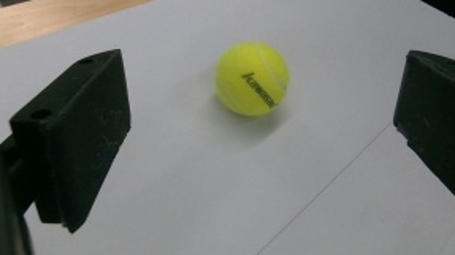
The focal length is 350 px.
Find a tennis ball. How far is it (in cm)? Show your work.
Location: (251, 70)
Opposite edges: (252, 41), (252, 114)
Size in the image = 114 - 41 = 73 px
Physical size ≈ 6.2 cm
Depth = focal length · physical size / size in the image = 350 · 6.2 / 73 = 29.7 cm
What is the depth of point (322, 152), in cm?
30.8
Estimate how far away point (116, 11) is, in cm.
44.1
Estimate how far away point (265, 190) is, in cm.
27.2
